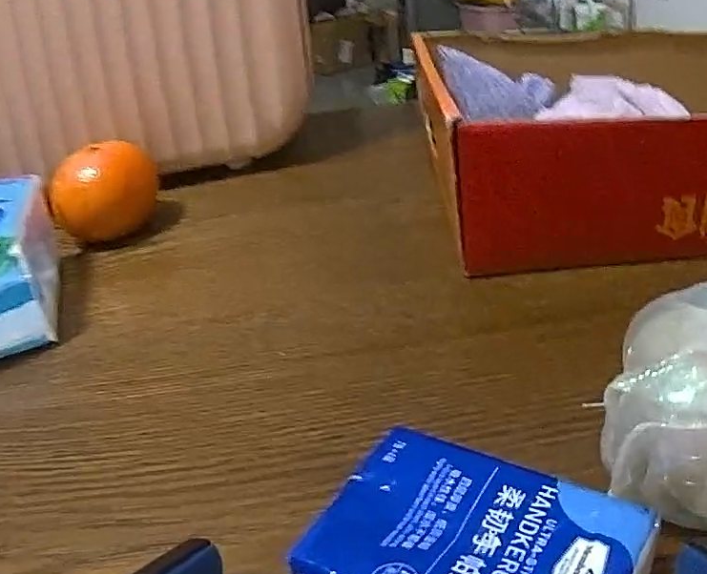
If I'm looking through this camera, how far away is the spot at (560,310)? (in centimetres) Leave out the unit.
Answer:
28.0
If I drew a straight line from the spot at (560,310) to the spot at (571,504), how long would it be? (in centimetres) Leave out the unit.
Answer:
13.4
camera to the spot at (541,402) longer than camera to the spot at (578,517)? Write 1 for yes and 0 for no.
Answer:
1
How far does the camera sit from the spot at (332,71)? (in centimetres) Leave out the unit.
Answer:
412.7
From the camera, how far is the spot at (30,0)? (in centimetres) Leave out the unit.
Answer:
39.0
Give the 3D distance separating the spot at (541,402) and the spot at (578,517). (in centimetres) Leave out the unit.
Answer:
8.1
Distance from camera to the spot at (571,504): does it exceed 30 cm? Write 1 for yes and 0 for no.
Answer:
0
